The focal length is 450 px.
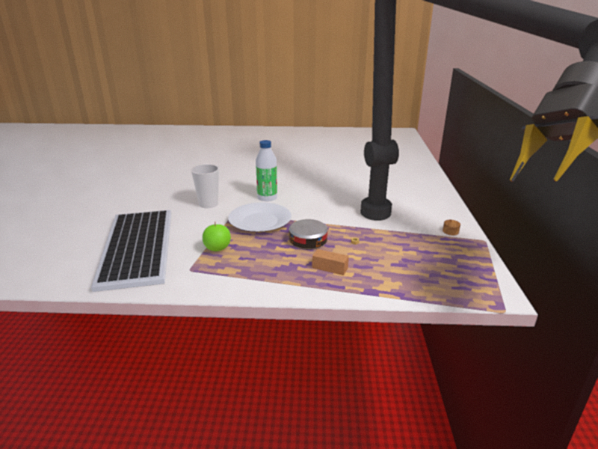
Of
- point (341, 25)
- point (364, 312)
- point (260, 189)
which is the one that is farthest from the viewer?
point (341, 25)

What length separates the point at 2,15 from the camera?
165.6 centimetres

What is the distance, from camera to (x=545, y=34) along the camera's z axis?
0.685m

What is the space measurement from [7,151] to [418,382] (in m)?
1.754

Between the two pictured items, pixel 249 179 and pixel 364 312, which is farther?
pixel 249 179

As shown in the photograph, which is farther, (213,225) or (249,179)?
(249,179)

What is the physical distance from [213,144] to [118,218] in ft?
2.033

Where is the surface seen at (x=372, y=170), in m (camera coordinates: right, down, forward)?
(0.172, -0.125, 1.046)

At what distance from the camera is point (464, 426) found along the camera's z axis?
1483 mm

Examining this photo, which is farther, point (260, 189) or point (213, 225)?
point (260, 189)

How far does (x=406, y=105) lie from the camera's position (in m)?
1.745

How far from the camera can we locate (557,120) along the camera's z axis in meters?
0.607

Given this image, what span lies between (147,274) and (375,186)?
0.543 meters

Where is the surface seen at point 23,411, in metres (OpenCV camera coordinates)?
(-1.043, 0.706, 1.697)

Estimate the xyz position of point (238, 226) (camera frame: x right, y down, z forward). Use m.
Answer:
(-0.139, 0.004, 1.023)

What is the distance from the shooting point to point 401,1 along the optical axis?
157.7 cm

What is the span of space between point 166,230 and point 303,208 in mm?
343

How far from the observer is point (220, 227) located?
0.940 meters

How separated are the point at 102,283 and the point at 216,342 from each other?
4.155 ft

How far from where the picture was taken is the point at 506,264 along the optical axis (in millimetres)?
1184

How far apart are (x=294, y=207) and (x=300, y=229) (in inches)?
7.29

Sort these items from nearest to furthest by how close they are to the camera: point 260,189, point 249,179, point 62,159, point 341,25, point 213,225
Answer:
point 213,225, point 260,189, point 249,179, point 62,159, point 341,25

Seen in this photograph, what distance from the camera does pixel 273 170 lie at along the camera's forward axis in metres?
1.149
